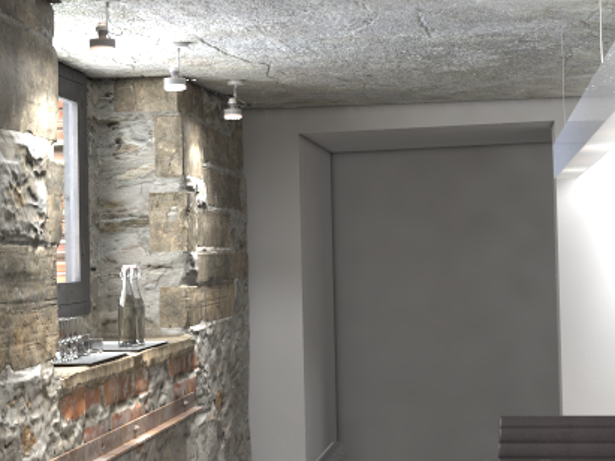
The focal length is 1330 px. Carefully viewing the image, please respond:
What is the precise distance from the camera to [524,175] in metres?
7.98

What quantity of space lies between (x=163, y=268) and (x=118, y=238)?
0.22 meters

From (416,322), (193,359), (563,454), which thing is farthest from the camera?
(416,322)

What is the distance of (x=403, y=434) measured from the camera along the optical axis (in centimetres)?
806

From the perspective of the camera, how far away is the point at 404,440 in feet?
26.4

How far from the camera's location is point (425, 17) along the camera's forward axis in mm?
4241

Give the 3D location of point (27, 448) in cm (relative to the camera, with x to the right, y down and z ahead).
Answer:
(-74, 58, 353)

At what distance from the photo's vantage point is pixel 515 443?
14.6ft

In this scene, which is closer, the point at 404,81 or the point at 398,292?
the point at 404,81

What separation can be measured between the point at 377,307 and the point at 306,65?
3.07 meters

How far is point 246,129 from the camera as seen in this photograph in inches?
269

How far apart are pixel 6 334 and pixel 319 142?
4.13m

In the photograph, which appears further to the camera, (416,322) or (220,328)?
(416,322)

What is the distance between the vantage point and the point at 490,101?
666 cm

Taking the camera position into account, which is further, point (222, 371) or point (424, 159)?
point (424, 159)

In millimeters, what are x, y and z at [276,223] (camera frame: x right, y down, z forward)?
(-161, -35, 6799)

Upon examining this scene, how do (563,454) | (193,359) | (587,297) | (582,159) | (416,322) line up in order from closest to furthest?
(582,159) < (563,454) < (193,359) < (587,297) < (416,322)

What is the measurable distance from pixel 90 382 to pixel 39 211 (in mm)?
648

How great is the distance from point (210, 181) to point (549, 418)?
213 cm

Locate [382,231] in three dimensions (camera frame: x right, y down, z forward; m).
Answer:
(0.46, 0.00, 8.09)

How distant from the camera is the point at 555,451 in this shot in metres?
4.43

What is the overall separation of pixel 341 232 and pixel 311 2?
167 inches

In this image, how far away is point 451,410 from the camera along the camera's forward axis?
802 cm
